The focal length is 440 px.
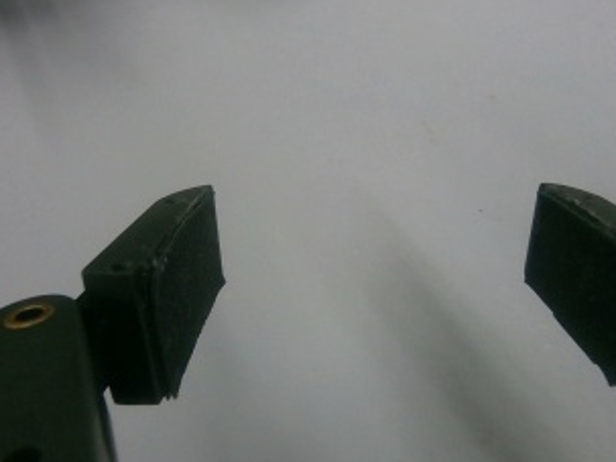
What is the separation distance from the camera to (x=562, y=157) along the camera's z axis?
16.6 centimetres

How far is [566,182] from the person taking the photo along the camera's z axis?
16.1 cm

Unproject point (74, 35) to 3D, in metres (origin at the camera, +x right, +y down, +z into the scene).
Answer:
(-0.160, -0.134, 0.313)

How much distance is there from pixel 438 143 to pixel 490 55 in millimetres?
59

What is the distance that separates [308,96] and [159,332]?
0.17 metres

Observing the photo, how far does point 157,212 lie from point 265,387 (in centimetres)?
8.5

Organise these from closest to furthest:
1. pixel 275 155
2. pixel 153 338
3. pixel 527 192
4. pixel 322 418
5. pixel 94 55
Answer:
pixel 153 338
pixel 322 418
pixel 527 192
pixel 275 155
pixel 94 55

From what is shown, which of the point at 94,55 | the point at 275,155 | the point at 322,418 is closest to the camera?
the point at 322,418

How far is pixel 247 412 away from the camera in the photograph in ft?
0.49

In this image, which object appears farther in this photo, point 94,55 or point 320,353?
point 94,55

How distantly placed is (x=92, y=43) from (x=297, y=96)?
0.550 ft

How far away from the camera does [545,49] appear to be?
19.8 centimetres

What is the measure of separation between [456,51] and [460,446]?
176 millimetres

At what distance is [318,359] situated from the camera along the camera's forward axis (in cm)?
15.3

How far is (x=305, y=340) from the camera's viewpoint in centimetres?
15.7

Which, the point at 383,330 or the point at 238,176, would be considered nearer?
the point at 383,330

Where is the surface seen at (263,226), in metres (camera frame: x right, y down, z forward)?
(-0.018, -0.002, 0.189)

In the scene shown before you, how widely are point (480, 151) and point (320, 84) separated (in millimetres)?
90

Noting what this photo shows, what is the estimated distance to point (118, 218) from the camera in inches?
8.37

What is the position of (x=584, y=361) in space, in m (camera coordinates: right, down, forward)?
(0.085, 0.040, 0.129)

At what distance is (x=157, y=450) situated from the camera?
0.15 m

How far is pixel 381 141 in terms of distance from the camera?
195mm

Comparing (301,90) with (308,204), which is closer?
(308,204)
